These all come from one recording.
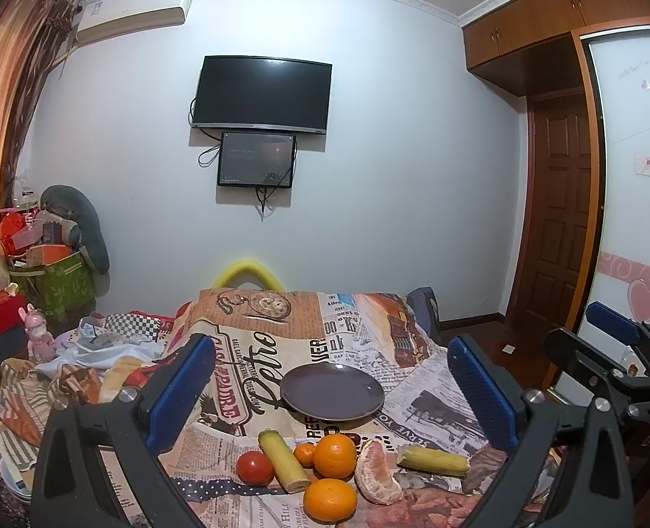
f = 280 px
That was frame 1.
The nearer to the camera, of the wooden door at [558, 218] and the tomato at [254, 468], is the tomato.
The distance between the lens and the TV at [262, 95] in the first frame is 1.26 m.
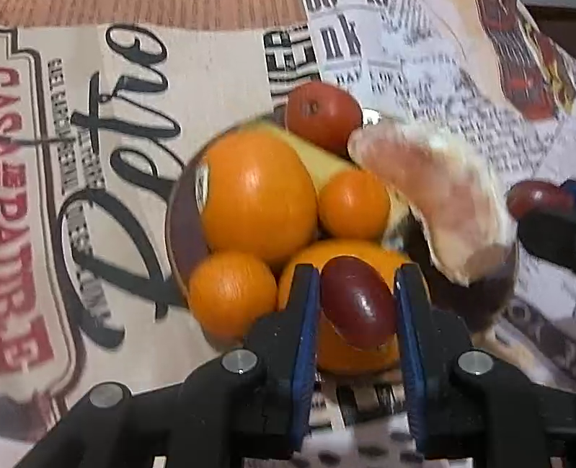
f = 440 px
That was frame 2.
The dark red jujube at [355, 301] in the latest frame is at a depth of 0.12 m.
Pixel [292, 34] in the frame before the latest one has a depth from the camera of 1.25 m.
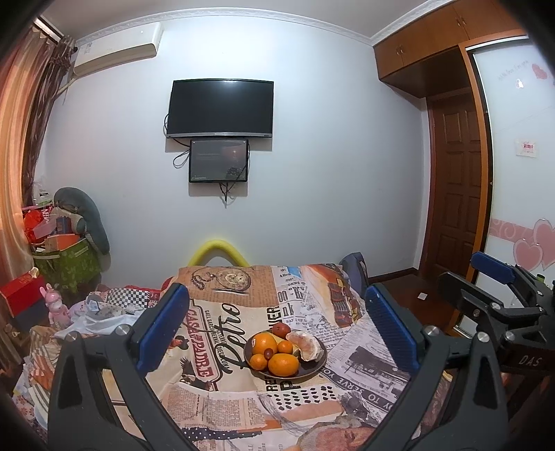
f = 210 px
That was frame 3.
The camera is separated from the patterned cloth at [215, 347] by 0.45 m.
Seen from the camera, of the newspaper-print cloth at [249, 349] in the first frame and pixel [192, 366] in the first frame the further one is the newspaper-print cloth at [249, 349] in the first frame.
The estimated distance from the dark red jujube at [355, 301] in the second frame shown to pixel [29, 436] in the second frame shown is 0.18 m.
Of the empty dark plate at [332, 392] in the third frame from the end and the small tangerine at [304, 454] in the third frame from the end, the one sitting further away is the empty dark plate.
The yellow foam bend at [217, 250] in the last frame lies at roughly 1.48 m from the camera.
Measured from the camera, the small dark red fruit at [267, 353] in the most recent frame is 0.38 m away.
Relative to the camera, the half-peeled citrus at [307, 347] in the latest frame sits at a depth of 0.41 m.
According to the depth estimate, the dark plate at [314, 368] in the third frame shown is 0.38 m from the camera.
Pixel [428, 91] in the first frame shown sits 1.53 m from the camera.
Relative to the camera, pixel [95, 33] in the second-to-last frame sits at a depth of 0.34 m.
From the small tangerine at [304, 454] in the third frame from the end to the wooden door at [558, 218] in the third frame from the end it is 2.24 m.
